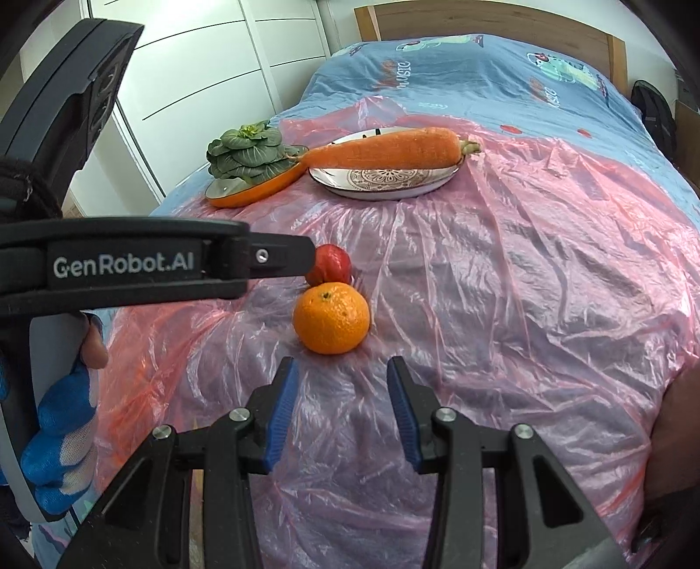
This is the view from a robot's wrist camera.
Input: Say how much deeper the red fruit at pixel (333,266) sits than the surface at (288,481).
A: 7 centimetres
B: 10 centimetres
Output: A
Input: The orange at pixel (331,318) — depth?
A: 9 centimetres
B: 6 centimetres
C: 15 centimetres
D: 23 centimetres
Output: C
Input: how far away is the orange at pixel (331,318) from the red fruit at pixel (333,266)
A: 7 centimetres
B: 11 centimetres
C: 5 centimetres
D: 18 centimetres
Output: C
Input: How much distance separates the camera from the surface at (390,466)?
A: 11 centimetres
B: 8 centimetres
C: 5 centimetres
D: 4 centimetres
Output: A
